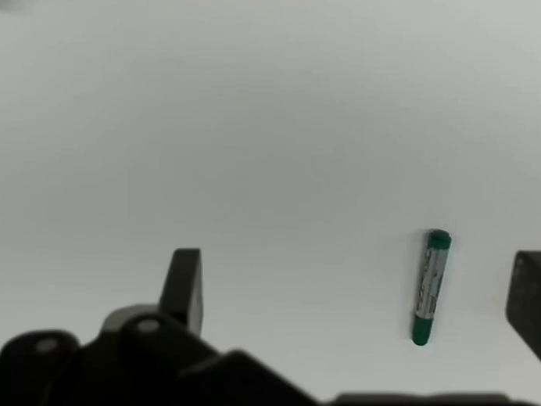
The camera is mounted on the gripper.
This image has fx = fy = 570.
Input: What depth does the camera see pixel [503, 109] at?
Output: About 19.0 inches.
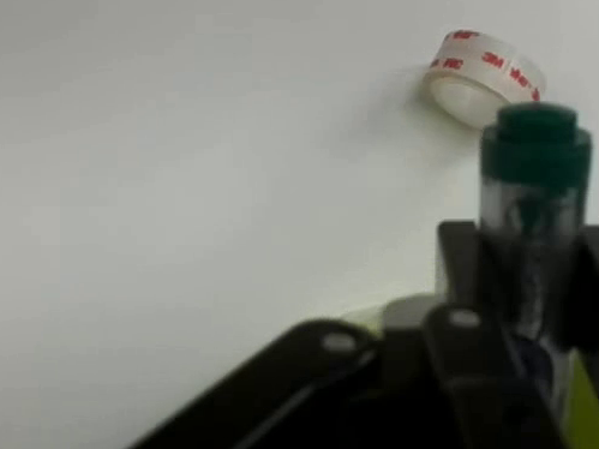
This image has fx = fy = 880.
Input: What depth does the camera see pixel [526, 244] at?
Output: About 6.0 inches.
